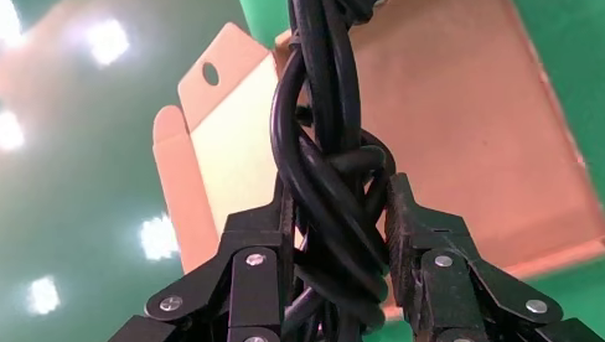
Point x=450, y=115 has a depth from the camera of 0.42 m.
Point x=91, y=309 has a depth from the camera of 0.78 m.
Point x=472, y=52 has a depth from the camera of 0.42 m.
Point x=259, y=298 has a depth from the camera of 0.11 m.
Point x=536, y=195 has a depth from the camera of 0.39 m.
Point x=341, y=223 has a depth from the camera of 0.15 m.
